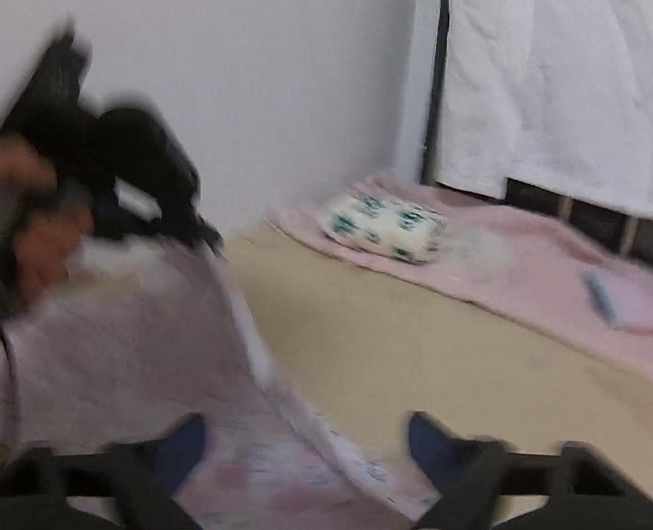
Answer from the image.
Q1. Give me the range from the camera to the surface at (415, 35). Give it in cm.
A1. 81 cm

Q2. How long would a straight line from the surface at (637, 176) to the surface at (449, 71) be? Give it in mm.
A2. 352 mm

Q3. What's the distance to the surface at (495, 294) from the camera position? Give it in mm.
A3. 422 mm

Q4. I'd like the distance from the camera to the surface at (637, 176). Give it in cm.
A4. 52 cm

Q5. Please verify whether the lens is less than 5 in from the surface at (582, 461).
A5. yes

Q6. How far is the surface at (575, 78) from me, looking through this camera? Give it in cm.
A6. 54 cm

